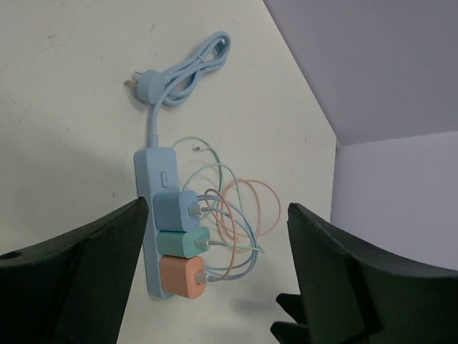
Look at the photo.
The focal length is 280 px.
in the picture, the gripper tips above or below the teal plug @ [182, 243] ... Above
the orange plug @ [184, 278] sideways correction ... Left 40 mm
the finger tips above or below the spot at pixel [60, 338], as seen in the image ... Above
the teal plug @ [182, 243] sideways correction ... Left 41 mm
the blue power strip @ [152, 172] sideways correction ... Left 81 mm
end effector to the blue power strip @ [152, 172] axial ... 118 mm
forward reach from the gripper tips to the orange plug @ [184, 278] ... 19 mm
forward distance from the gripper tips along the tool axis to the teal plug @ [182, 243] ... 45 mm
